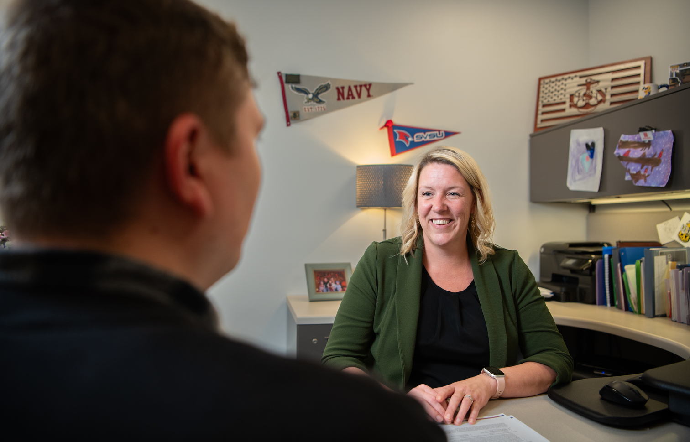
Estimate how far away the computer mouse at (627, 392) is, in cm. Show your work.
Edges: (603, 386), (648, 400)
Real size ≈ 10.5 cm
Apparent size = sqrt((648 - 603)^2 + (400 - 386)^2) = 47 px
Focal length ≈ 420 px
Distance = focal length * real size / apparent size = 420 * 10.5 / 47 = 93.8 cm
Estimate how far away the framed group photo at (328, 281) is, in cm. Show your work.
Edges: (305, 273), (351, 273)
Real size ≈ 27.8 cm
Apparent size = 351 - 305 = 46 px
Distance = focal length * real size / apparent size = 420 * 27.8 / 46 = 253.8 cm
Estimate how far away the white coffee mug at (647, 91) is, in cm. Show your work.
Edges: (638, 92), (658, 85)
Real size ≈ 11.2 cm
Apparent size = sqrt((658 - 638)^2 + (92 - 85)^2) = 21 px
Distance = focal length * real size / apparent size = 420 * 11.2 / 21 = 224.0 cm
